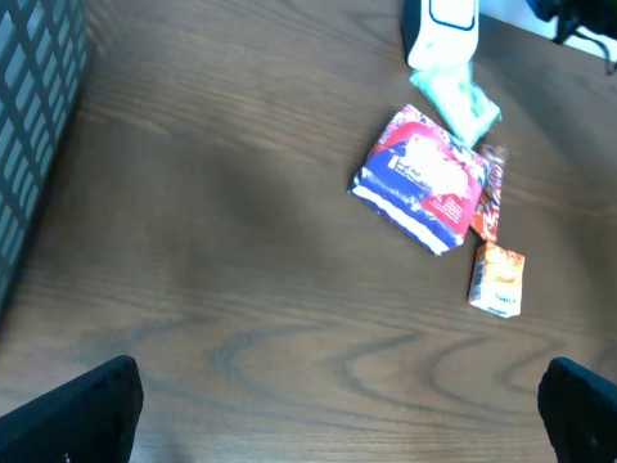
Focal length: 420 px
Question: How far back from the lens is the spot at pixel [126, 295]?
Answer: 37.3 cm

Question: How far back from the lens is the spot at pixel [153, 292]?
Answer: 38.0 cm

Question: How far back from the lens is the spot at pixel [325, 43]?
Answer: 54.1 cm

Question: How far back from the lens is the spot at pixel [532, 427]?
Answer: 44.2 cm

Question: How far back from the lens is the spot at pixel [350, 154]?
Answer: 49.1 cm

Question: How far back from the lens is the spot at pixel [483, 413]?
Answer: 43.1 cm

